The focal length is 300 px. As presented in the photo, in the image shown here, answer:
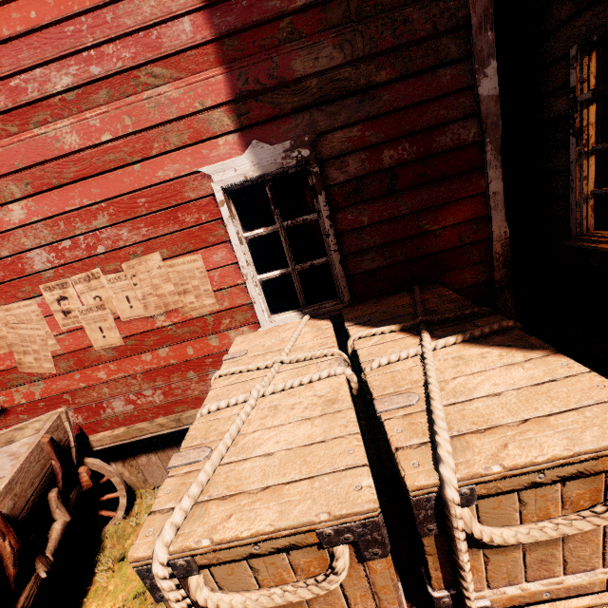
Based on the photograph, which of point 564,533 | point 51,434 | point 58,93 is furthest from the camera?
point 51,434

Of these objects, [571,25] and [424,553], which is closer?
[424,553]

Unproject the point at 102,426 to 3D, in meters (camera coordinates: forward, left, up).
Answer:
(3.51, 2.33, -1.41)

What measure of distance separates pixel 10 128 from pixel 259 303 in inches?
101

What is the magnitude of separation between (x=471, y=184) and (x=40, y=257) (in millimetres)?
4088

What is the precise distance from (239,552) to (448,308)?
2.05 metres

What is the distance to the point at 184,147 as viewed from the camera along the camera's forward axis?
2633 mm

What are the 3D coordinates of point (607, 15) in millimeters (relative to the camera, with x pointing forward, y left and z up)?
(2016, -2012, 1912)

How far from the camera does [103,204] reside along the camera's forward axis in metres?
2.77

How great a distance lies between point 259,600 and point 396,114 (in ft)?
10.6

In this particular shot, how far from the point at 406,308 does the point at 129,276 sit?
260 centimetres

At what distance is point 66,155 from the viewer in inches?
104

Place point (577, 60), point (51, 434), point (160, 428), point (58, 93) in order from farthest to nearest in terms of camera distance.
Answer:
point (160, 428)
point (51, 434)
point (58, 93)
point (577, 60)

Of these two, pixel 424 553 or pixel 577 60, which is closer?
pixel 424 553

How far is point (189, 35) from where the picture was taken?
7.82 ft

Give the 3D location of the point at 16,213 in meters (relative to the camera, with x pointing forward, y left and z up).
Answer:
(2.78, 2.63, 0.83)

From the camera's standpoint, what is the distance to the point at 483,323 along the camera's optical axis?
2.00m

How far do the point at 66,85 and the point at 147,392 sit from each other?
2.92 m

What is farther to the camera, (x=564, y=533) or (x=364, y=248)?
(x=364, y=248)

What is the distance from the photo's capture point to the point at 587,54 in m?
2.24

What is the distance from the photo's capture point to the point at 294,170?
2727mm

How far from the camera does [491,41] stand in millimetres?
2408

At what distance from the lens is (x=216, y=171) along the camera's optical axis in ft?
8.73
